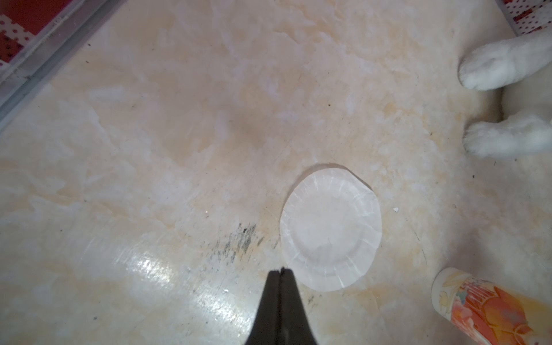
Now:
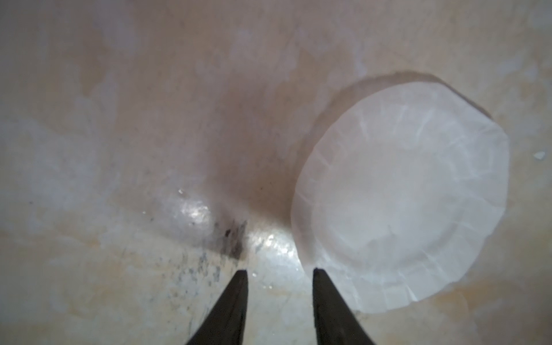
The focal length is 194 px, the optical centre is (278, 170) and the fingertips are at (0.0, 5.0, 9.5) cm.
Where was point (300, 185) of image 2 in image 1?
[285, 207]
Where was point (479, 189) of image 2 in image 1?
[369, 221]
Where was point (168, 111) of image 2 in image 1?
[232, 163]
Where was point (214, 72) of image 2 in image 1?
[255, 151]
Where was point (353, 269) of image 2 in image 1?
[309, 262]
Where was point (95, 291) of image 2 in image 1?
[158, 260]
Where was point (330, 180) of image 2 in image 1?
[300, 207]
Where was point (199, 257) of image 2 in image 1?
[225, 244]
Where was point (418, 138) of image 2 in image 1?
[340, 192]
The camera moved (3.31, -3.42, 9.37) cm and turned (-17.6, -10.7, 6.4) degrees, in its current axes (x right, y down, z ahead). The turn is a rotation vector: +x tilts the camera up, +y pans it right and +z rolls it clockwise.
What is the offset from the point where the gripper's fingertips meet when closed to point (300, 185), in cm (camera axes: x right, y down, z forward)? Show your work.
Same point in image 1: (285, 207)
Lens distortion: small, but non-square pixels can throw off triangulation
Estimated depth ≈ 9.7 cm
Right of the camera = (x - centre x) * depth / focal length = (300 - 278) * 9.7 / 194 = 1.1 cm
Down from the camera = (y - centre y) * depth / focal length = (185 - 170) * 9.7 / 194 = 0.8 cm
Offset = (right, down, depth) - fingertips = (1.1, 0.8, 9.7) - (0.0, 5.0, 9.5) = (1.1, -4.2, 0.2) cm
Between the fingers? no
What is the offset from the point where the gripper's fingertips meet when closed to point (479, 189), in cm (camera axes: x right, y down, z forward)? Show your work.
Same point in image 1: (369, 221)
Lens distortion: small
Corrected for the turn = (369, 221) rotated by (17.6, 10.7, -6.4) degrees = (417, 149)
Disparity in x = 417 - 479 = -62 px
Pixels from centre = 417 - 278 = 139 px
Depth = (focal length * move right - pixels from centre * move ahead) / disparity = (194 * 3.31 - 139 * 9.37) / (-62) = (642.14 - 1302.43) / (-62) = -660.29 / (-62) = 10.6 cm
Right of the camera = (x - centre x) * depth / focal length = (479 - 278) * 10.6 / 194 = 11.0 cm
Down from the camera = (y - centre y) * depth / focal length = (189 - 170) * 10.6 / 194 = 1.0 cm
Offset = (right, down, depth) - fingertips = (11.0, 1.0, 10.6) - (0.0, 5.0, 9.5) = (11.0, -4.0, 1.1) cm
Between the fingers? no
